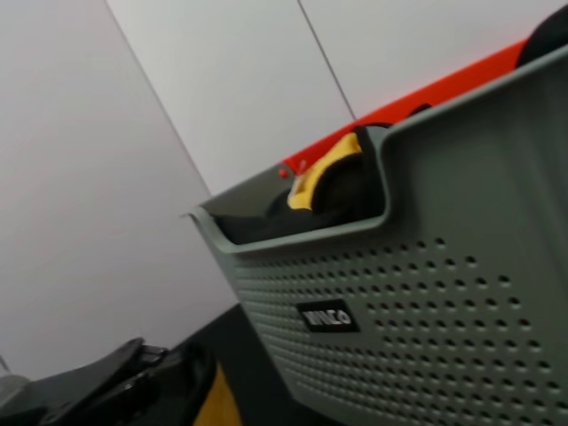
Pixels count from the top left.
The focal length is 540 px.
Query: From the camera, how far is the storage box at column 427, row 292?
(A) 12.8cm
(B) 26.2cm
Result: (B) 26.2cm
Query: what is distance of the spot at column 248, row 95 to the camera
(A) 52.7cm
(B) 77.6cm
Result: (B) 77.6cm
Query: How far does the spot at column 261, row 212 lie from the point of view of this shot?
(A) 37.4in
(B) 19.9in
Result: (B) 19.9in
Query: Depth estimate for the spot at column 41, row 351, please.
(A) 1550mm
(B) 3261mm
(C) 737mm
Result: (C) 737mm
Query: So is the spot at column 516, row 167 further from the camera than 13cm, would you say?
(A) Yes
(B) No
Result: (A) Yes
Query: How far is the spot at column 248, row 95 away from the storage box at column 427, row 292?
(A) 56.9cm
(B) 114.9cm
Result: (A) 56.9cm
